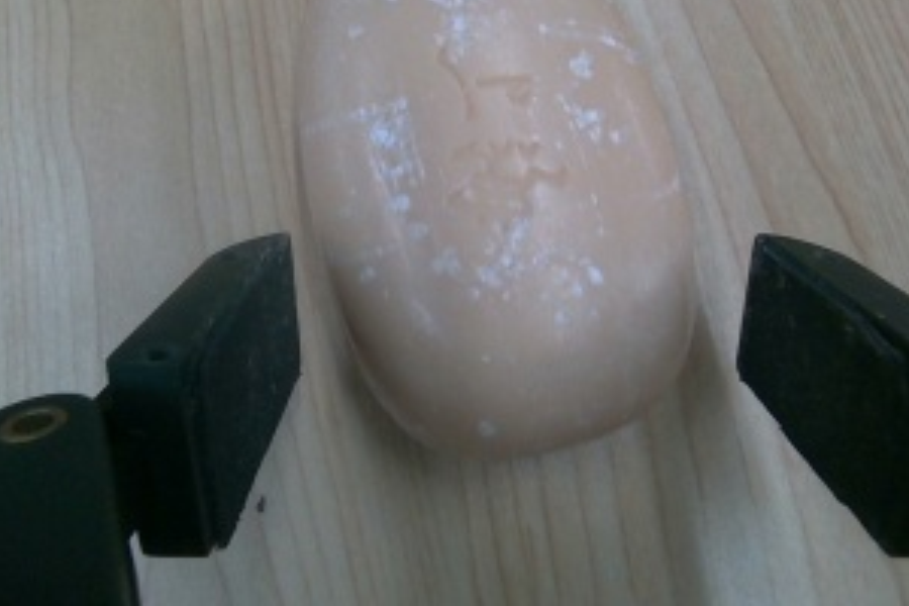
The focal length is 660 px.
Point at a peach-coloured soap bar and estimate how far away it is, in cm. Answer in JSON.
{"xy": [495, 198], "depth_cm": 9.3}
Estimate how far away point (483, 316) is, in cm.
9.1
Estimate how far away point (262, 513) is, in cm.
10.7
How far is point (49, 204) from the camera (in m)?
0.12
